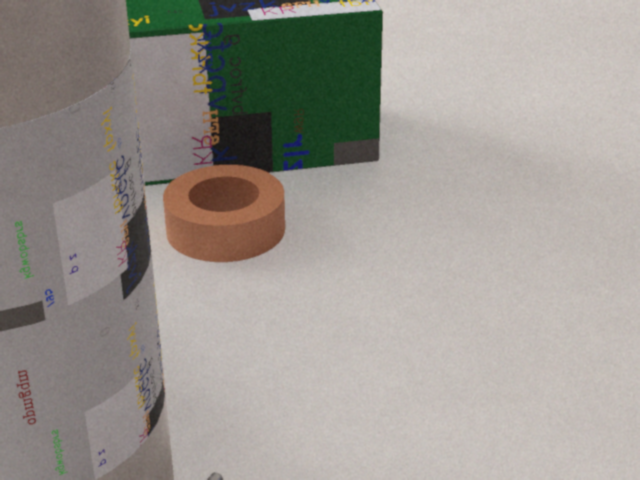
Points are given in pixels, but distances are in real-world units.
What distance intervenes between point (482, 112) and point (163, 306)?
239 mm

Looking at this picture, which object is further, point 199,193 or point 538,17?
point 538,17

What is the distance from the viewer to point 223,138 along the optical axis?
0.540 metres

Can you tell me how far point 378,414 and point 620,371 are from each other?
9.6 cm

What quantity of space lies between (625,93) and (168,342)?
32.8 centimetres

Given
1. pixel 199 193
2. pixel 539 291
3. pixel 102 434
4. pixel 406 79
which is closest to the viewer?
pixel 102 434

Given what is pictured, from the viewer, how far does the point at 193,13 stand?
520 millimetres

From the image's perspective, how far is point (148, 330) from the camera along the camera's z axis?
0.323 m

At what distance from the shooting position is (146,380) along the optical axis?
0.327 m

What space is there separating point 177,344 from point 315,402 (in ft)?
0.212

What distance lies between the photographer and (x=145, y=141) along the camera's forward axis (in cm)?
53.2

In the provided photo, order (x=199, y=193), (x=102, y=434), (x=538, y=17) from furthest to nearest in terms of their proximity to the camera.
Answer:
(x=538, y=17) > (x=199, y=193) > (x=102, y=434)

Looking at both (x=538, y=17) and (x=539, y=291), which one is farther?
(x=538, y=17)

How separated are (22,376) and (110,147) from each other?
0.065 meters

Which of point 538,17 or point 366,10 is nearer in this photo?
point 366,10

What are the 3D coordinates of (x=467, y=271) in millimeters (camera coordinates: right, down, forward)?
(64, 14, 481)

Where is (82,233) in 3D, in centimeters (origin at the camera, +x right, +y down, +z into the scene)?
(-6.0, -0.2, 28.1)

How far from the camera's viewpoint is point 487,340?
44.0cm

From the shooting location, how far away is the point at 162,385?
34.5cm

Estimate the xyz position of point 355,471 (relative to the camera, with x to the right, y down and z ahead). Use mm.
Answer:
(12, 79, 379)

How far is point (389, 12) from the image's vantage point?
0.743 metres

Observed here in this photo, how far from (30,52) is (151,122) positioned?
0.278 metres

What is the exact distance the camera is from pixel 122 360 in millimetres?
311
